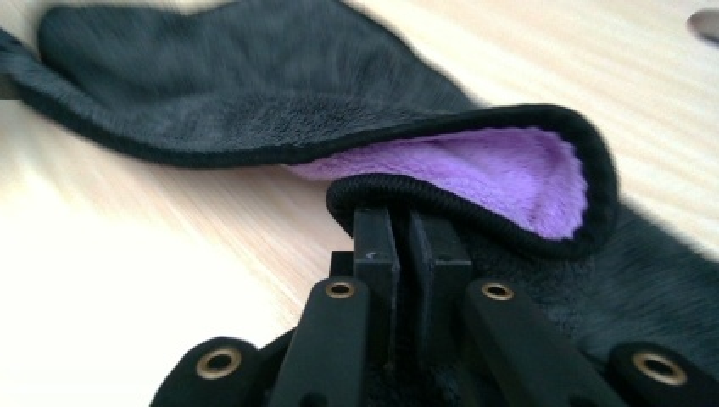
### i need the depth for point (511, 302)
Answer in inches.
Around 2.6 in

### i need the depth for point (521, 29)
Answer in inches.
Around 9.7 in

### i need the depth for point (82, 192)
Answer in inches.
Around 7.1 in

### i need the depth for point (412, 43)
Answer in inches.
Around 9.5 in

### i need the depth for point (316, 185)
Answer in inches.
Around 7.1 in

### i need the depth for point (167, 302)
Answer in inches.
Around 5.9 in

